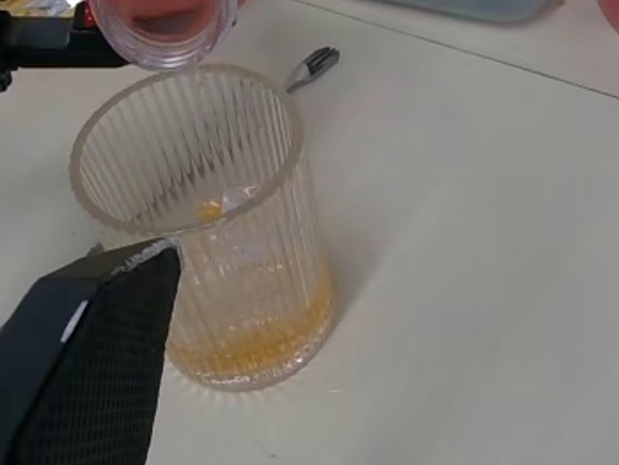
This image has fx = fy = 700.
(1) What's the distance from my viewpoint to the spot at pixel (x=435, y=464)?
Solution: 23.1 cm
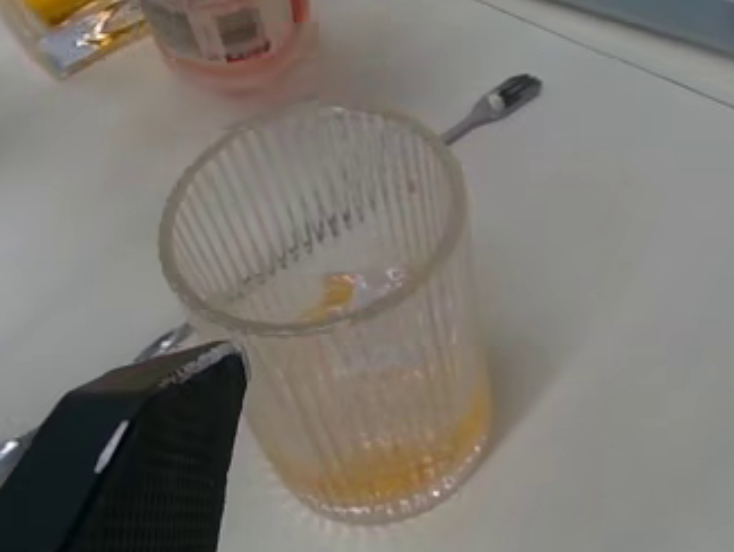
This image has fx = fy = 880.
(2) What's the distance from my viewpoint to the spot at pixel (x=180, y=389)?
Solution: 8.4 cm
